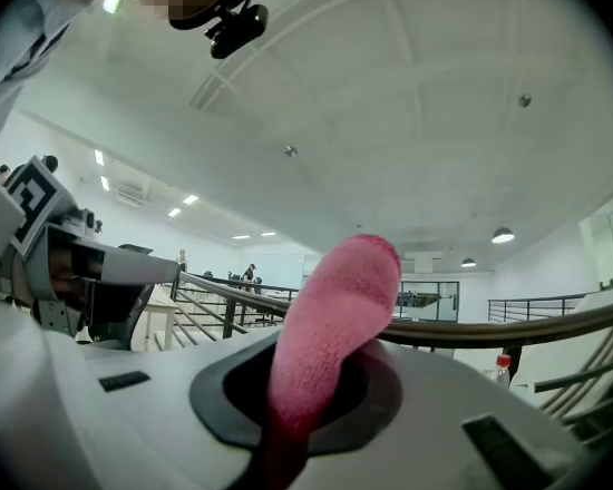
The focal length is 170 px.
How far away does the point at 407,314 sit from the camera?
6.620 metres

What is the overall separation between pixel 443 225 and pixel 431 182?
211.4 cm

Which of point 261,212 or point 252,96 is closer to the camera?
point 252,96

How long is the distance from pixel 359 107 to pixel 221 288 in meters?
2.863

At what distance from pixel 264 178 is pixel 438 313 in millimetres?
8272

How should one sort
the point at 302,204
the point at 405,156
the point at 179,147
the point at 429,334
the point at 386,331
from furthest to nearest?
the point at 302,204 > the point at 405,156 > the point at 179,147 > the point at 386,331 > the point at 429,334

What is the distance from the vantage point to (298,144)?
2.831m

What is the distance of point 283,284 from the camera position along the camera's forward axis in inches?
259.58

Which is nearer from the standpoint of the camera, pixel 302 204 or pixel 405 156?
pixel 405 156

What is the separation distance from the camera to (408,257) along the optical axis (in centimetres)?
570.8

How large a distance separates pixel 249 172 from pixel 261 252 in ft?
16.992

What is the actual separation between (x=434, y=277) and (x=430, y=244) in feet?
5.765

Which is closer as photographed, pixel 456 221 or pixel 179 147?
pixel 179 147

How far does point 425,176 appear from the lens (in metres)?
3.004

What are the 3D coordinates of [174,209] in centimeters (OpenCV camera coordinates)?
(-461.2, -122.4, 488.3)

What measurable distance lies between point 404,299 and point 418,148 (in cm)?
662.6

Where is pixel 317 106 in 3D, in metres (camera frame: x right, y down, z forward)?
(0.171, -2.046, 2.060)

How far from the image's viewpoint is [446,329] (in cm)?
40.8

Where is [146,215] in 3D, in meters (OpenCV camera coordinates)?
(-6.144, -1.126, 4.907)

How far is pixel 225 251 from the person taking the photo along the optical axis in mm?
7610

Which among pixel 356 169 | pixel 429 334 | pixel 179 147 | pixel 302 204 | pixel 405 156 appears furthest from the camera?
pixel 302 204

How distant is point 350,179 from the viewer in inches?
141.53

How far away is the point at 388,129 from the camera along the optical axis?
2267mm
